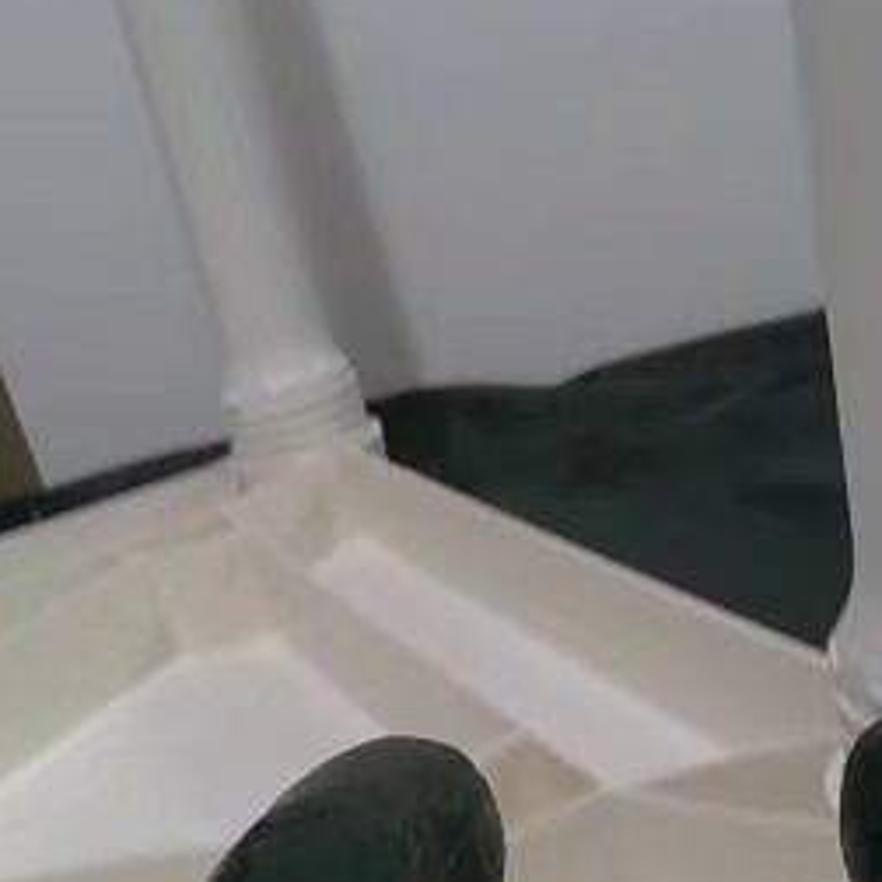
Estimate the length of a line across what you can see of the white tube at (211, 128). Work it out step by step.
True size ≈ 4.1 cm
Opposite edges: (161, 142), (269, 112)
Apparent size = sqrt((269 - 161)^2 + (142 - 112)^2) = 112 px
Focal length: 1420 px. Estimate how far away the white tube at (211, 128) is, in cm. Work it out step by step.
Depth = focal length * true size / apparent size = 1420 * 4.1 / 112 = 52.0 cm
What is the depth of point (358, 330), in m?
0.53
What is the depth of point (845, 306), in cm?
19.6
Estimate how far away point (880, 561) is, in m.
0.21
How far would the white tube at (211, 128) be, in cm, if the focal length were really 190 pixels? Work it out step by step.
Depth = focal length * true size / apparent size = 190 * 4.1 / 112 = 7.0 cm
